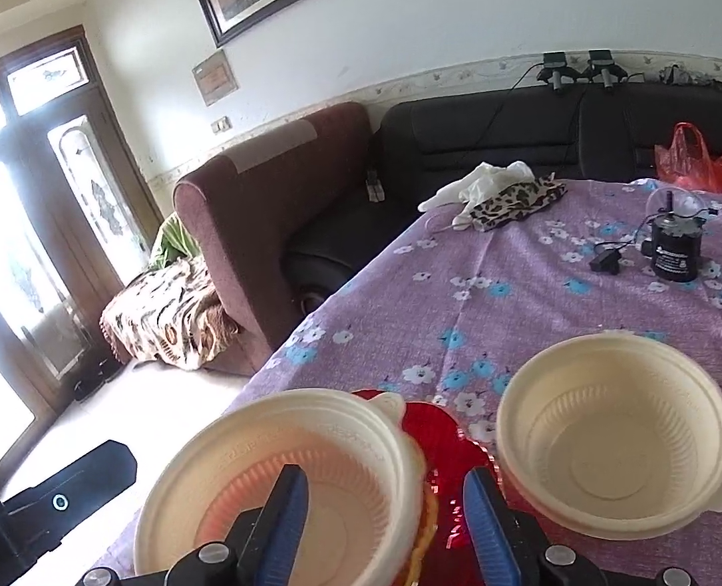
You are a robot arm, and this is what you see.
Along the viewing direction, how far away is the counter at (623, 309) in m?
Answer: Somewhere near 0.32 meters.
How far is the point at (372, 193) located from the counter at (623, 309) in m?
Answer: It's about 1.37 meters.
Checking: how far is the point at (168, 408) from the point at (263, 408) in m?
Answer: It comes to 1.85 meters.
